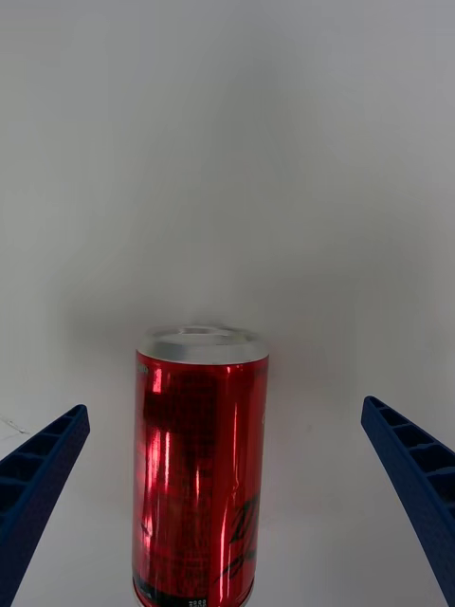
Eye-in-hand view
Operator: Please report the distance between the lens and pixel (253,266). I need it in centimetres.
Robot: 16.9
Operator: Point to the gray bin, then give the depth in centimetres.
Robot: no gray bin in this image
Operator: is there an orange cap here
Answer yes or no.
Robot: no
